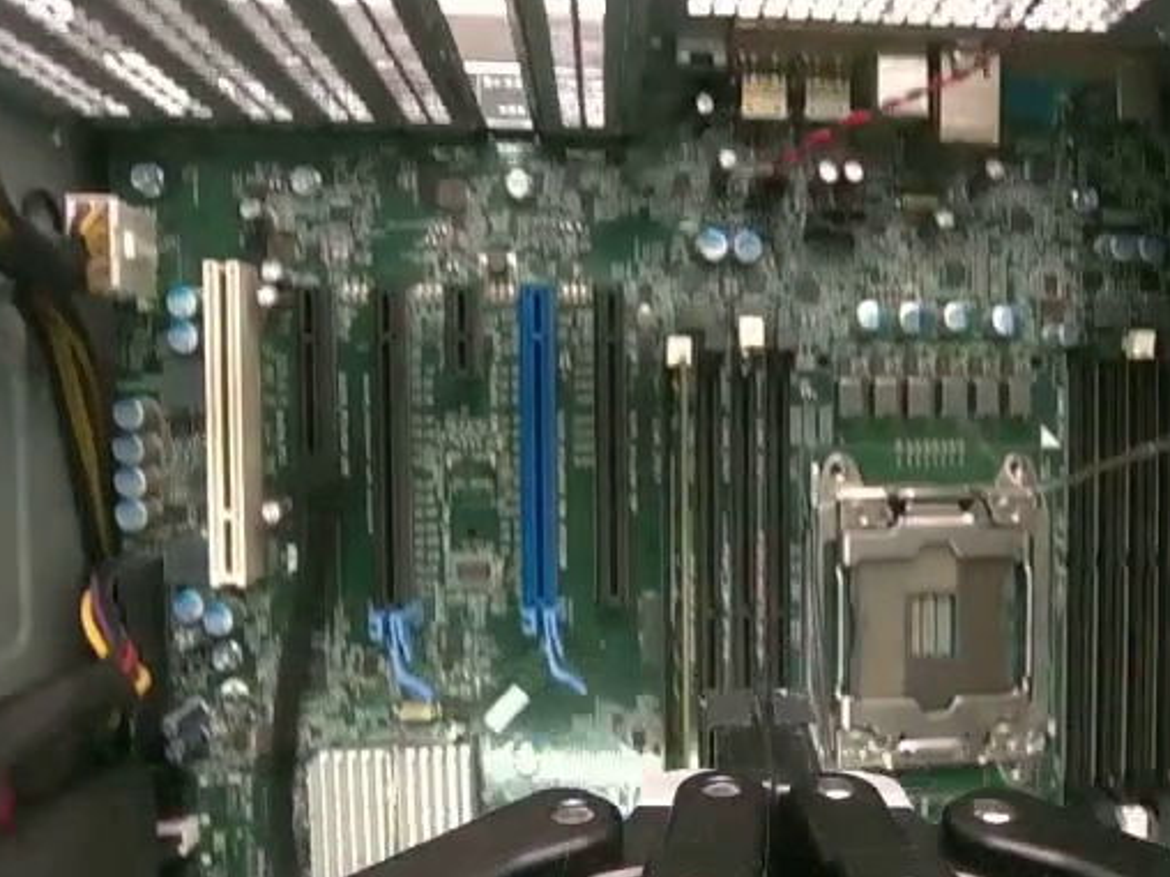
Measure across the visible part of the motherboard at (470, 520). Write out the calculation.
True size ≈ 27.5 cm
Endpoints: (127, 537), (1068, 491)
Size in the image = √((1068 − 127)² + (537 − 491)²) = 942 px
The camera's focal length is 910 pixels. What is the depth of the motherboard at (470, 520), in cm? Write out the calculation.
Distance from the camera = focal length × true size / size in the image = 910 × 27.5 / 942 = 26.6 cm
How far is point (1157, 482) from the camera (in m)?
0.284
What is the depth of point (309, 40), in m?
0.192
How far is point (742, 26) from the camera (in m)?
0.231
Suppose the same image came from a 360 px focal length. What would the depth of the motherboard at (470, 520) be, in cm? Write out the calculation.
Distance from the camera = focal length × true size / size in the image = 360 × 27.5 / 942 = 10.5 cm
